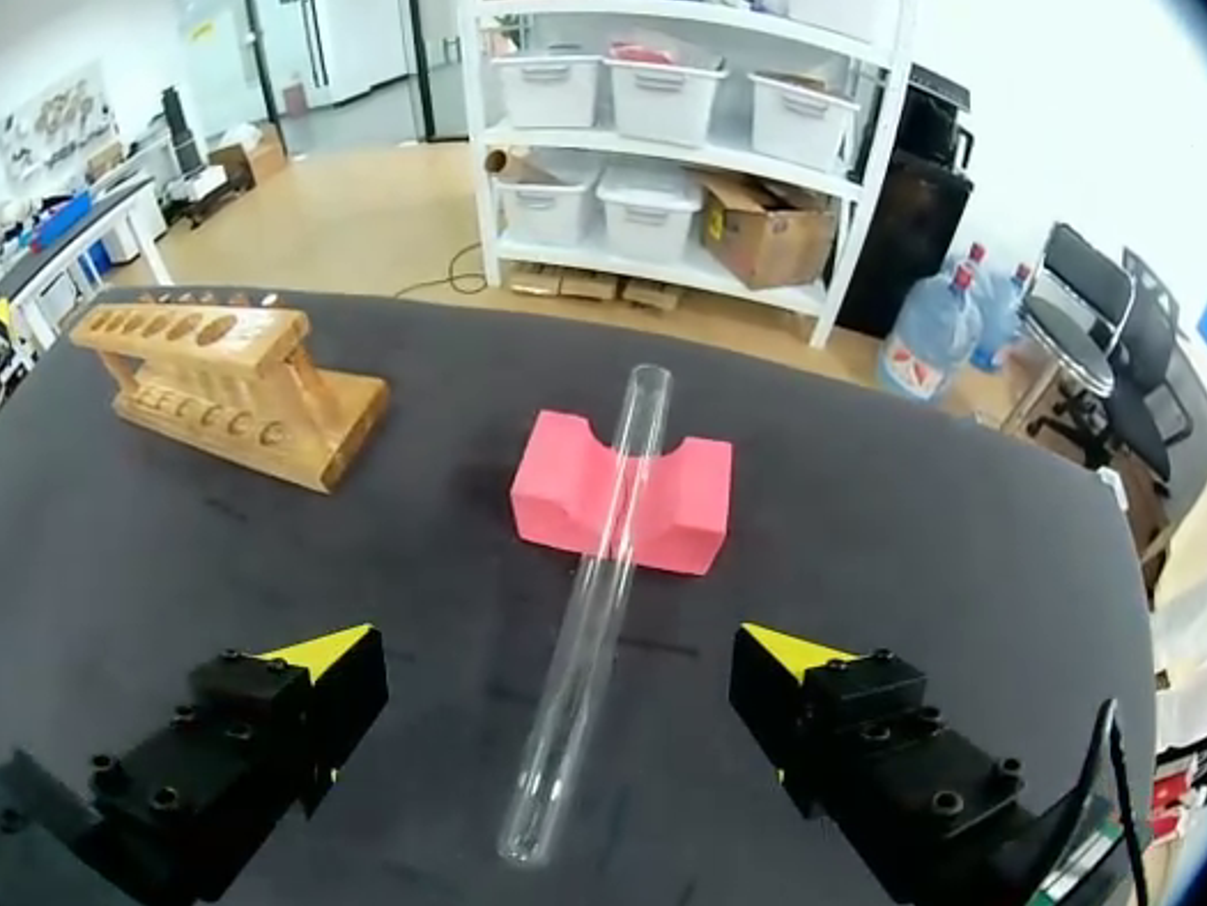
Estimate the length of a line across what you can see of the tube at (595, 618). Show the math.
Real span ≈ 2.2 cm
Edge pixels: (566, 610), (619, 625)
Span in the image = √((619 − 566)² + (625 − 610)²) = 55 px
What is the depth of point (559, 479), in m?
0.179
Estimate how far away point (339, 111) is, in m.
3.178
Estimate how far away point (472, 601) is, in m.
0.189
